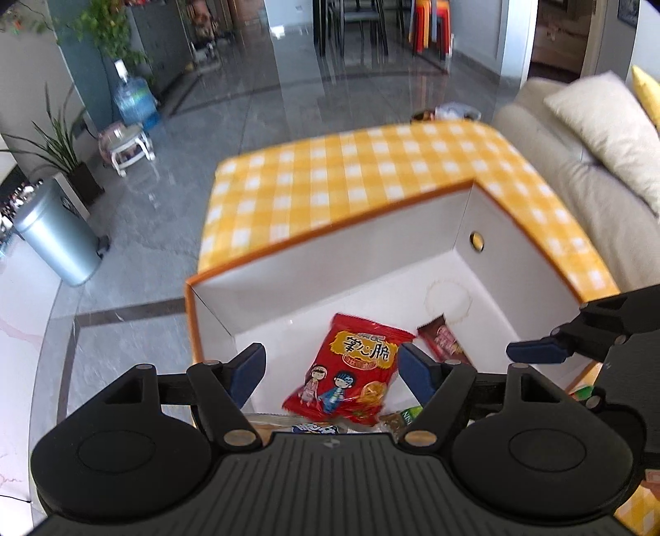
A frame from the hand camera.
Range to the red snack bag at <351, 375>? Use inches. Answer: 10.1
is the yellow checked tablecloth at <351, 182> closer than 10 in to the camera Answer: Nope.
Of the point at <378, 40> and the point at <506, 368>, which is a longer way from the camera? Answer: point at <378, 40>
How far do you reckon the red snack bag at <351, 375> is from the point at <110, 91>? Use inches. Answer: 102.9
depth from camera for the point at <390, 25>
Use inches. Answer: 116.9
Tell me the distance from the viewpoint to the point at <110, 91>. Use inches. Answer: 61.6
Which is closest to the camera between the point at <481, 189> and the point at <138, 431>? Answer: point at <138, 431>
